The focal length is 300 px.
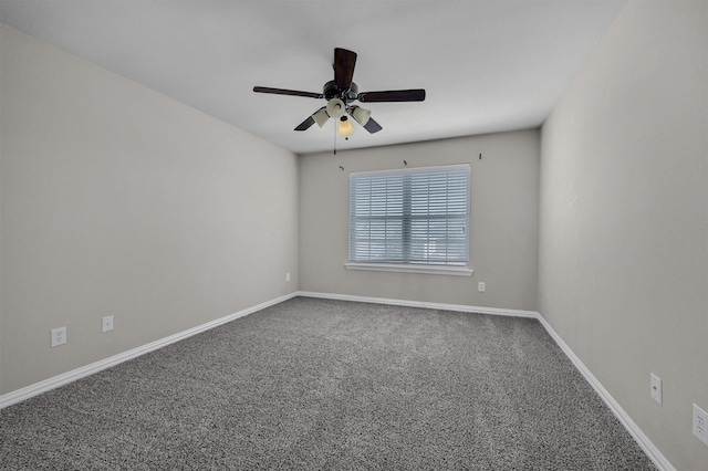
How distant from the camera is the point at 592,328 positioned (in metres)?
2.11

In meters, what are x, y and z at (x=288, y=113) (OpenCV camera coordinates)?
(-0.70, -1.29, 3.19)

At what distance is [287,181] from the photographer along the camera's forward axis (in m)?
4.63

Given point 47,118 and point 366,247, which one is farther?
point 366,247

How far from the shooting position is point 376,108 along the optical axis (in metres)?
3.07

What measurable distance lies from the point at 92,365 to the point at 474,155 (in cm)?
442

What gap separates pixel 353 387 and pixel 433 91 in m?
2.52

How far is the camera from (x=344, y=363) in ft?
8.07

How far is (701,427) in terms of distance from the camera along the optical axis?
1137mm

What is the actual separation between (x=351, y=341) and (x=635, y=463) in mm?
2050

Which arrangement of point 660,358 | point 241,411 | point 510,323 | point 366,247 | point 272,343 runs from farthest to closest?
point 366,247, point 510,323, point 272,343, point 241,411, point 660,358

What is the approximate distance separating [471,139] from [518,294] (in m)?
2.07

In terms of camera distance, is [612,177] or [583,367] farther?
[583,367]

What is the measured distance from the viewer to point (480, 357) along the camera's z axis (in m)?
2.56

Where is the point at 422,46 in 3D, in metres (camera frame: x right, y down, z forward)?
(0.46, -1.28, 2.05)

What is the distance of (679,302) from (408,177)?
10.8 ft

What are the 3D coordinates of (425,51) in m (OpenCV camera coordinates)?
(0.50, -1.28, 2.10)

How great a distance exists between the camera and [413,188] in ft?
14.0

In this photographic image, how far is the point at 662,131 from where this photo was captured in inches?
54.3

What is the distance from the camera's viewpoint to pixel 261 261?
4117mm

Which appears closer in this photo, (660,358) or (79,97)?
(660,358)

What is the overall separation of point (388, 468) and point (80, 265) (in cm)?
247

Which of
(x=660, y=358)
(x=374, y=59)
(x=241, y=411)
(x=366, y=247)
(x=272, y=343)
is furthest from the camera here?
(x=366, y=247)
